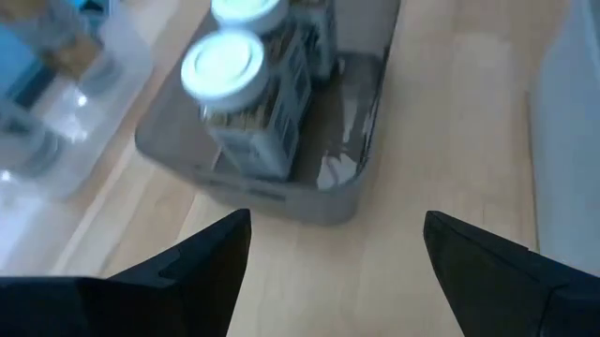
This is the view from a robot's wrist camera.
- the white-lidded spice jar at 247,106 breadth: 5.0 centimetres.
- the white round lid at 223,65_width: 4.4 centimetres.
- measured depth of the white-lidded spice jar at 247,106: 16.4 centimetres.
- length of the white-lidded spice jar at 247,106: 11.1 centimetres.
